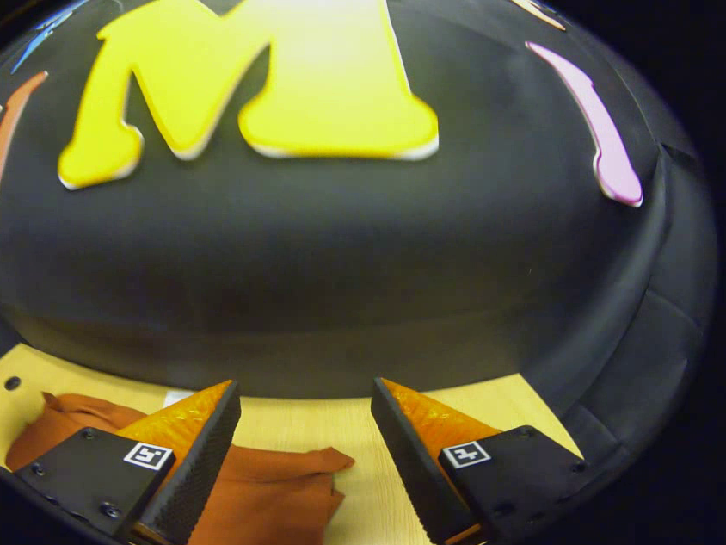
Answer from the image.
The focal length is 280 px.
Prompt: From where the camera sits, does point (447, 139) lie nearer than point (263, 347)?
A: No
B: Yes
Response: B

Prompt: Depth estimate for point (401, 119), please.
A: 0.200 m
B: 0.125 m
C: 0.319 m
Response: A

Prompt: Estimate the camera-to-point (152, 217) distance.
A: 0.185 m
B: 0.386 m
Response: A

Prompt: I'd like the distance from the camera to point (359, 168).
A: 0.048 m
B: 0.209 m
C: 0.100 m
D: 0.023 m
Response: B

